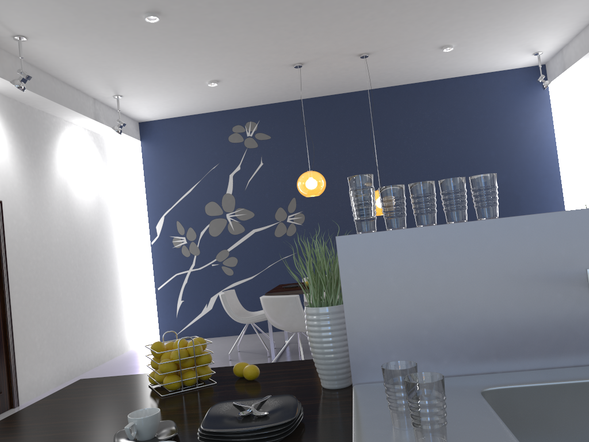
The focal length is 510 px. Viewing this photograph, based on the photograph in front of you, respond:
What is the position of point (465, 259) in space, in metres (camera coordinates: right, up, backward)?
(0.44, -0.10, -1.32)

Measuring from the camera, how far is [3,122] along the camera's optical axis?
5.34 meters

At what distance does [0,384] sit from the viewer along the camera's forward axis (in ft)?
16.1

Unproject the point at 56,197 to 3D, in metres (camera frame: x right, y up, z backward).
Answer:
(-2.87, 0.28, -6.15)

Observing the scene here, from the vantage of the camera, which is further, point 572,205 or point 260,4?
point 572,205

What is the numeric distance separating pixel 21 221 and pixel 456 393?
17.7 feet

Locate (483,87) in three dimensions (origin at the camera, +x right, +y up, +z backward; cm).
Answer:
(279, 197, -754)

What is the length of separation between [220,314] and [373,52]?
14.5 ft

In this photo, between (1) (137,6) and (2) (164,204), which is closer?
(1) (137,6)

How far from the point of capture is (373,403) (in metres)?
1.16

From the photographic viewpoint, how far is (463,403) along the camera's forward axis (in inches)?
43.5

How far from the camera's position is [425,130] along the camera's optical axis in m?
7.62

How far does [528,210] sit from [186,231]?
514cm

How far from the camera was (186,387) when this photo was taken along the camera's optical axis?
67.0 inches

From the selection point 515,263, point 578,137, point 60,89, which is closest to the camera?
point 515,263

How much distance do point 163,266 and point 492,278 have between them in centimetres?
720

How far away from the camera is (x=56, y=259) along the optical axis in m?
6.00

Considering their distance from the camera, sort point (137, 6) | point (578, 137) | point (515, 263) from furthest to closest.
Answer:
point (578, 137) → point (137, 6) → point (515, 263)

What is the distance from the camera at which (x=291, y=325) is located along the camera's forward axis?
5.06m

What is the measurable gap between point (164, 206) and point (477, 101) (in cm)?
503

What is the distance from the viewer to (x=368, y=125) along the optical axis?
772cm

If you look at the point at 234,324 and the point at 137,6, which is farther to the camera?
the point at 234,324

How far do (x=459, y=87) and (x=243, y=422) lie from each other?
7.32 meters
